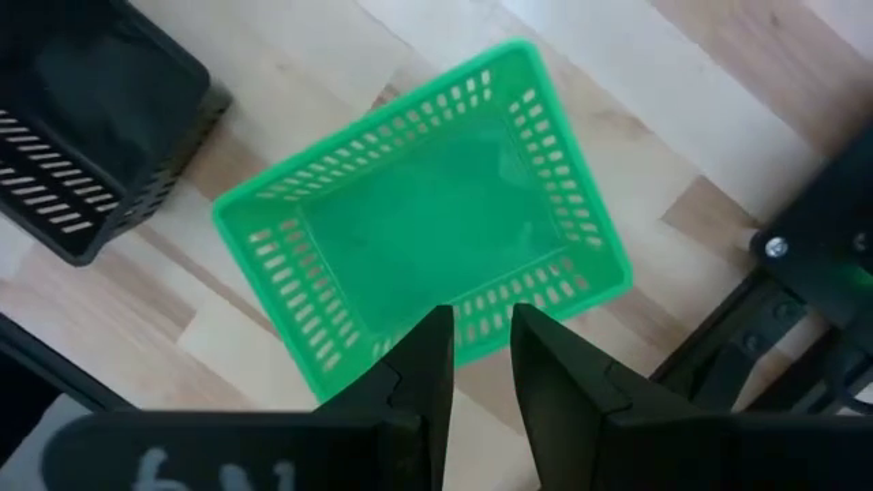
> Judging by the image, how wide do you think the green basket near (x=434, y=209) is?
14.9 cm, roughly.
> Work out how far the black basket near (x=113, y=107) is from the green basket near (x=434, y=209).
The distance is about 18.9 cm.
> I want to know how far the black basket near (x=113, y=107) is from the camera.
I'd say 24.7 cm.
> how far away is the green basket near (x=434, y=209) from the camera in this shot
The camera is 24.6 cm from the green basket near (x=434, y=209).
